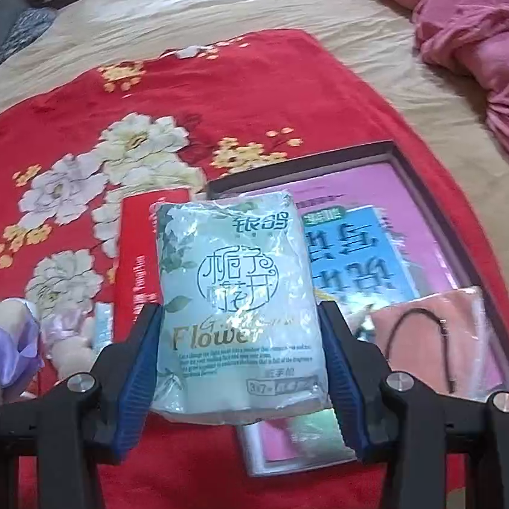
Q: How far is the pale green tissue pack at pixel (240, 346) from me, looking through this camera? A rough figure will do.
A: 10 centimeters
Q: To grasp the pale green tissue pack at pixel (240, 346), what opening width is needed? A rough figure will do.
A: 5 centimeters
